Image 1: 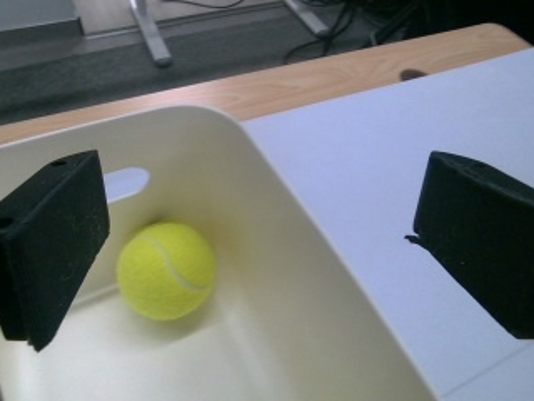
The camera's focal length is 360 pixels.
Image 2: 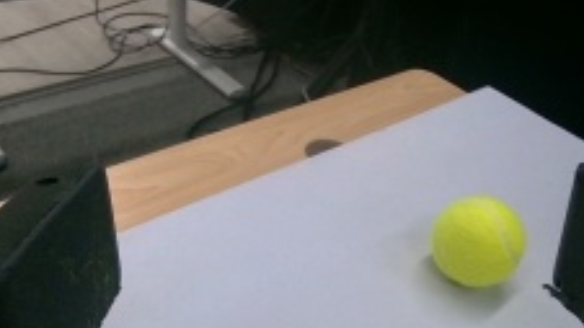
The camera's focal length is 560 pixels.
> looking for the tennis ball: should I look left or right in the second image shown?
right
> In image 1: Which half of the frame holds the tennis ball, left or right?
left
